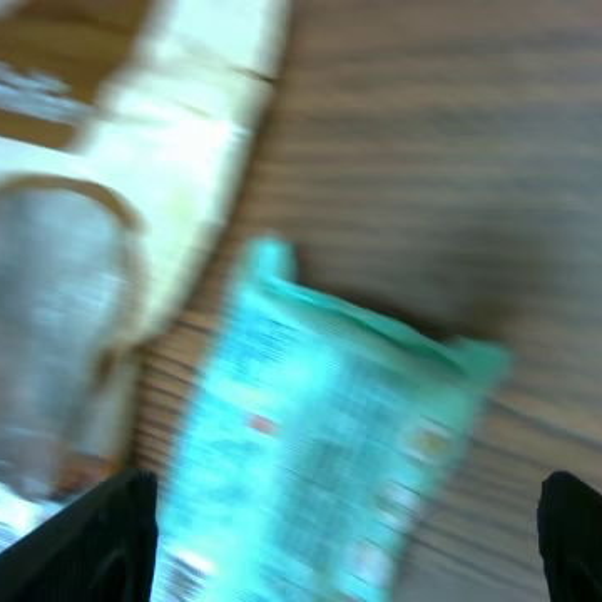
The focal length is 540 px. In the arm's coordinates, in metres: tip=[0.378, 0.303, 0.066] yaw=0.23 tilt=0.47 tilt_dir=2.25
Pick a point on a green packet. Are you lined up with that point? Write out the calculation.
Green packet: at (338, 402)
Going straight down, the gripper lands at: (400, 434)
Gap right in the picture ~ -0.016 m
Gap up in the picture ~ 0.007 m
Picture right, in the arm's axes = (cos(yaw), sin(yaw)) = (cos(0.23), sin(0.23)) = (0.974, 0.228)
Picture up, in the arm's axes = (-sin(yaw), cos(yaw)) = (-0.228, 0.974)
Move = gap right * picture right + gap up * picture up = -0.016 * (0.974, 0.228) + 0.007 * (-0.228, 0.974) = (-0.017, 0.003) m
New position = tip + move = (0.378, 0.303) + (-0.017, 0.003) = (0.361, 0.306) m
Length of the move = sqrt((-0.017)**2 + 0.003**2) = 0.017 m
Lined up (within 0.02 m)? 0.017 < 0.02, so yes
